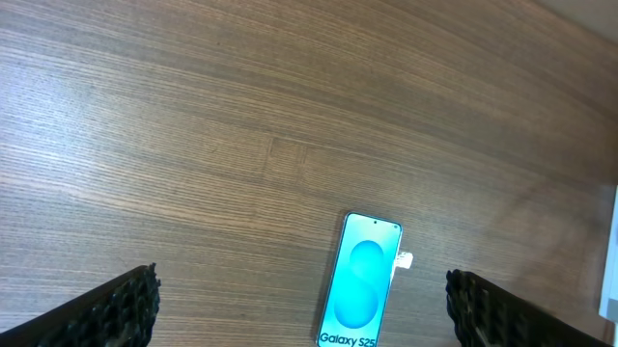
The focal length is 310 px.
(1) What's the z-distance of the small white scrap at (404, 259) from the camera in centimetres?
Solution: About 36.2 cm
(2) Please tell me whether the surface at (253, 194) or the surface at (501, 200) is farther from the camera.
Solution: The surface at (501, 200)
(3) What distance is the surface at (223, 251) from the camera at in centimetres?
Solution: About 30.2 cm
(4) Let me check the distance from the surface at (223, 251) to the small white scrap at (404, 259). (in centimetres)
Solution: About 20.3 cm
